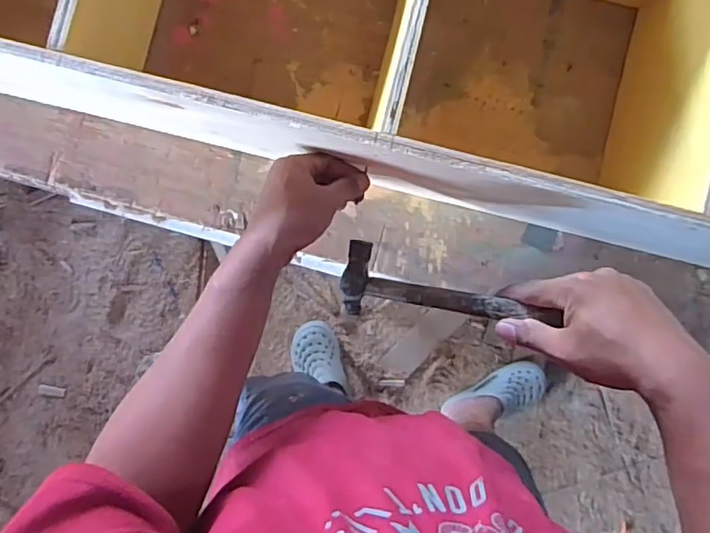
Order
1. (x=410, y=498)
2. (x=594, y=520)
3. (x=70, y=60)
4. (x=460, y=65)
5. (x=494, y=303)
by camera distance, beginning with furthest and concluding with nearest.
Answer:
1. (x=594, y=520)
2. (x=460, y=65)
3. (x=494, y=303)
4. (x=70, y=60)
5. (x=410, y=498)

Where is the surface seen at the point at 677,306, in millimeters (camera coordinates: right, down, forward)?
(391, 47, 726)

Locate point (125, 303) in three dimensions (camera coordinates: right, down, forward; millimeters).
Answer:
(-596, 94, 1447)

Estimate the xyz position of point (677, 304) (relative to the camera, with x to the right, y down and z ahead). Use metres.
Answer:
(0.392, 0.045, 0.726)

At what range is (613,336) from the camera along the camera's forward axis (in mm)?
440

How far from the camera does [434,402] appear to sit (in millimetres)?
1545

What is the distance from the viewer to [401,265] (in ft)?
2.283

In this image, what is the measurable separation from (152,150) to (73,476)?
0.409 m

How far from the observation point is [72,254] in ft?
4.685

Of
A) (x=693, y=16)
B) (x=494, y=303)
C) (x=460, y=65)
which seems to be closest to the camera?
(x=494, y=303)

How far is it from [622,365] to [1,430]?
5.068ft

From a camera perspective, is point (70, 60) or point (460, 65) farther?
point (460, 65)

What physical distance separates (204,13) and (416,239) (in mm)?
375

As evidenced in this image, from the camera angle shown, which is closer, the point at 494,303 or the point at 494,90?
the point at 494,303

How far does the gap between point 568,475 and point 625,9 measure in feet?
4.059

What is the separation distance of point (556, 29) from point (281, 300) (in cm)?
97.0

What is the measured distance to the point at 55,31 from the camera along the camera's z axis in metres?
0.464

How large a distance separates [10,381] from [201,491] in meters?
1.255

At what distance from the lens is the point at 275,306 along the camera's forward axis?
149.6 cm

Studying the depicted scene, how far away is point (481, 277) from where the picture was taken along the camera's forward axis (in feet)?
2.330

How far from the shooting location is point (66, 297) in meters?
1.428

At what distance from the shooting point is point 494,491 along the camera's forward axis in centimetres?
40.6
